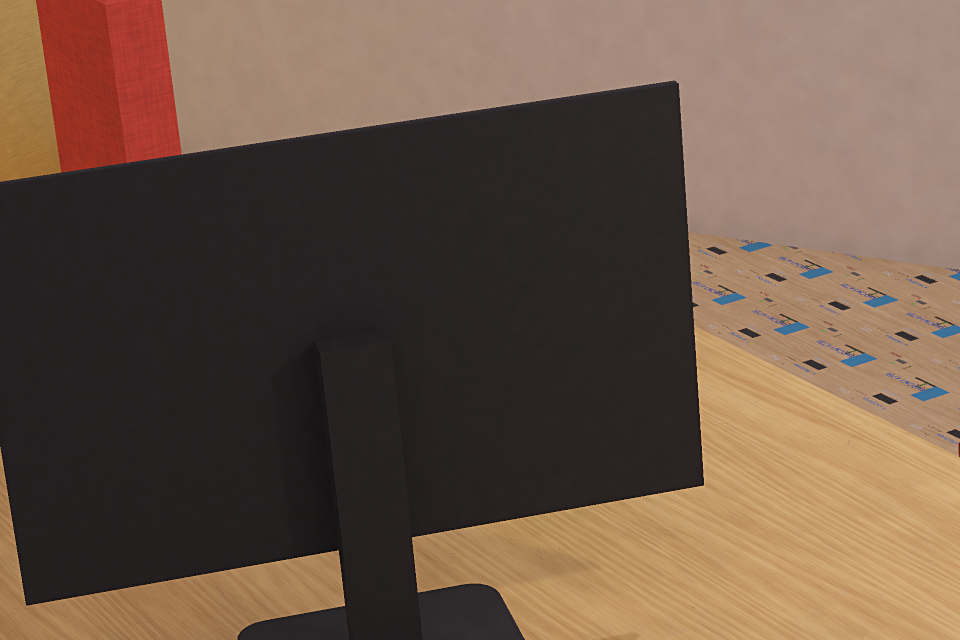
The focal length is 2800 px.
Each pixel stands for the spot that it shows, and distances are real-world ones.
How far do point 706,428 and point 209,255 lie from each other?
2.234ft

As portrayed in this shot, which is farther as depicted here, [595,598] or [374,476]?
[595,598]

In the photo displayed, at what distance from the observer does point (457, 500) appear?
86.94 inches

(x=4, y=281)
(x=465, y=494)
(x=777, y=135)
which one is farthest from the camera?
(x=777, y=135)

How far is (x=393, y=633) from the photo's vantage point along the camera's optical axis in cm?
220.5

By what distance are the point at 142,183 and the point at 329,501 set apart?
0.986ft

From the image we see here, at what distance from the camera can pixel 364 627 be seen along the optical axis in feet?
7.210

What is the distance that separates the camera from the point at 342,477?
7.054ft

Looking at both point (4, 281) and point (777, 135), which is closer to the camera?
point (4, 281)

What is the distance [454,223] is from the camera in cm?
212.9

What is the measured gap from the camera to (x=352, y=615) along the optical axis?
7.191 ft

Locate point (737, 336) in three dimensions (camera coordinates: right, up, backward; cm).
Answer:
(47.4, -3.0, -515.5)

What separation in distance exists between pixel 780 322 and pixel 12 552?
2887mm

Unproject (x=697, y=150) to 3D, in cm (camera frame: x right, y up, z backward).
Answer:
(43.7, 34.0, -562.6)

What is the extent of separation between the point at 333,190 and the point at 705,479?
56.8 cm

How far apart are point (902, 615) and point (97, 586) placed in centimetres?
63.7

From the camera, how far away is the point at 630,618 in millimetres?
2271

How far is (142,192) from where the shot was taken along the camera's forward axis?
2.066 m

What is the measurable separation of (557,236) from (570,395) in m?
0.133

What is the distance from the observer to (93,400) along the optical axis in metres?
2.112

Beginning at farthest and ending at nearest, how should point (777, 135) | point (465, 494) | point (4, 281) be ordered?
point (777, 135) > point (465, 494) > point (4, 281)

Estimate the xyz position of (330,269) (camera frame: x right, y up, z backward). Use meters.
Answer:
(-0.113, 0.038, -2.119)

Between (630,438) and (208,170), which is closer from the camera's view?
(208,170)
